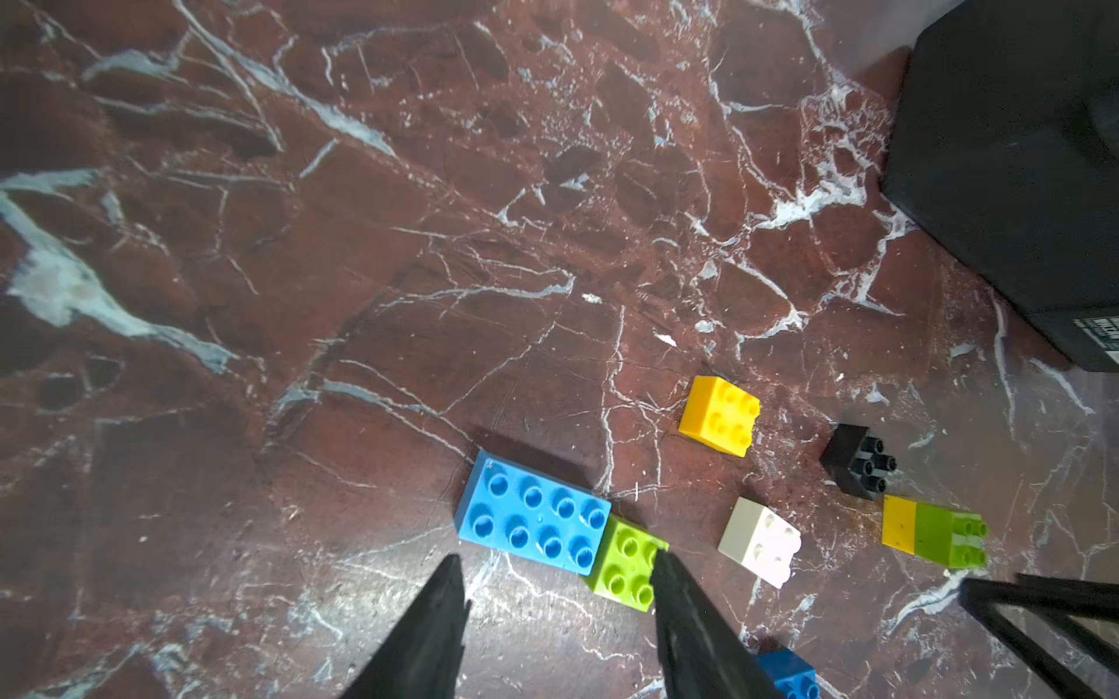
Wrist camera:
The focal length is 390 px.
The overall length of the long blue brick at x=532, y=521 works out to 2.6 inches.
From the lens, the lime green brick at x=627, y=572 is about 7.2 inches away.
